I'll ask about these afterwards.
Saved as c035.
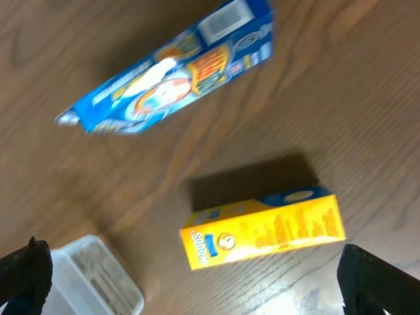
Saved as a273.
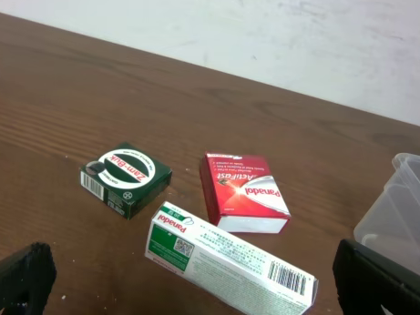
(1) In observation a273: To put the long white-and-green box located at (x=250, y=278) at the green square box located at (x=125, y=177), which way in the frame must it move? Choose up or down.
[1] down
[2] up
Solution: 2
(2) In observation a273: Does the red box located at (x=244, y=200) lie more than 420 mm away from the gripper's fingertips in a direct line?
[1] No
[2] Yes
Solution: 1
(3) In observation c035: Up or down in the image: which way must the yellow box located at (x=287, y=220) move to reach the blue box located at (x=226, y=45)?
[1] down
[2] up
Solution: 2
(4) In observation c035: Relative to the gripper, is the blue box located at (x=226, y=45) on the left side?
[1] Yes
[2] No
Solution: 2
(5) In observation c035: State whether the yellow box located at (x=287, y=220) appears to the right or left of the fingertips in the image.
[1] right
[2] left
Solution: 1
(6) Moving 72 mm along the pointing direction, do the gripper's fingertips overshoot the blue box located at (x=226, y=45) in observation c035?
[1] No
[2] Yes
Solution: 1
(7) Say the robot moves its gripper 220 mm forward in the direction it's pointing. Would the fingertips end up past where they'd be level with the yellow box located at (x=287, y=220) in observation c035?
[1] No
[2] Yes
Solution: 2
